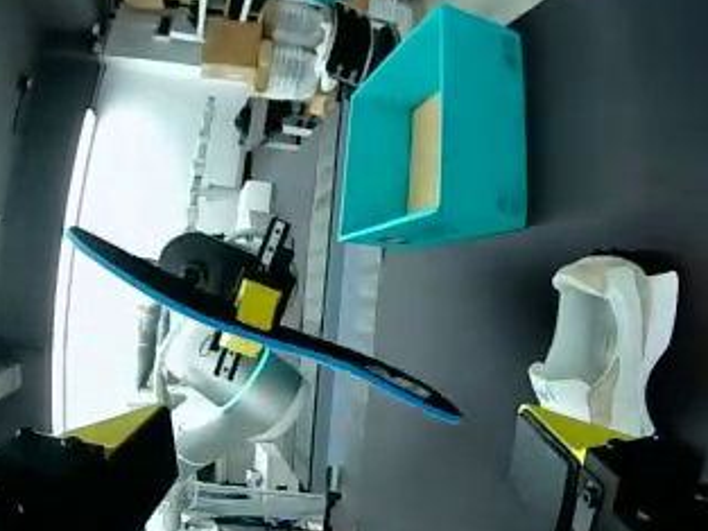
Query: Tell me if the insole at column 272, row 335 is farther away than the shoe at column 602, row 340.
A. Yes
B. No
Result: B. No
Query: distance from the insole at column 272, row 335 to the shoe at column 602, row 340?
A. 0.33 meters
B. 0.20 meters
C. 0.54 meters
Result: A. 0.33 meters
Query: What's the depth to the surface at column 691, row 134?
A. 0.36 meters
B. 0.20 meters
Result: A. 0.36 meters
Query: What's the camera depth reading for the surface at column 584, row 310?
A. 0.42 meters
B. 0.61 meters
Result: A. 0.42 meters
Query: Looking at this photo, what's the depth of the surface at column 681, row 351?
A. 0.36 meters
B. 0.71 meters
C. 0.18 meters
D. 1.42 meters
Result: A. 0.36 meters
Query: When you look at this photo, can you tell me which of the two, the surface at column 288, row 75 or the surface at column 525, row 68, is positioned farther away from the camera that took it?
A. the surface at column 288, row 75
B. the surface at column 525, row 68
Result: A. the surface at column 288, row 75
